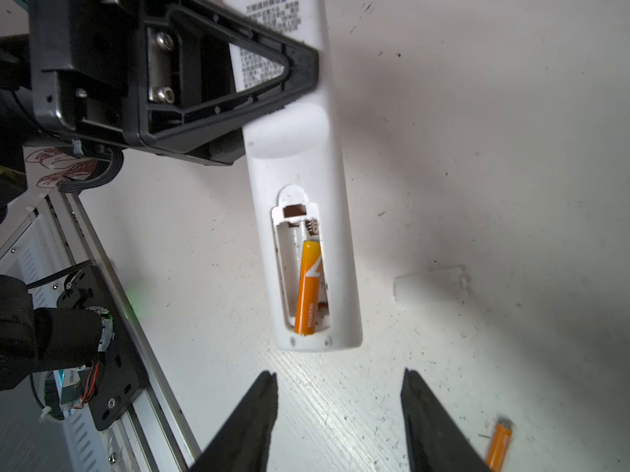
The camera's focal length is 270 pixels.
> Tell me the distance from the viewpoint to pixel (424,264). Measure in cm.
about 23.8 cm
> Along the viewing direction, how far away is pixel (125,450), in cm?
about 30.5 cm
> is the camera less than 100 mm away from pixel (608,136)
no
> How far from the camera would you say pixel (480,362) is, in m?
about 0.202 m
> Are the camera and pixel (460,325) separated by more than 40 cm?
no
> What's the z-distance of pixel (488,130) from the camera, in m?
about 0.246 m
